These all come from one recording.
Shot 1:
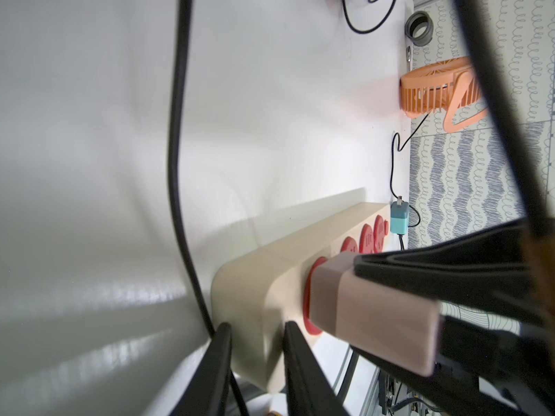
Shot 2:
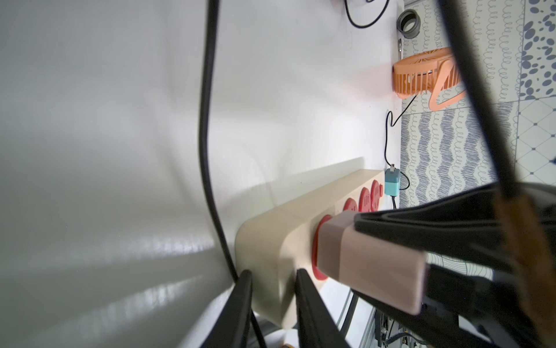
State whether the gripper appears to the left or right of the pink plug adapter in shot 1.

Left

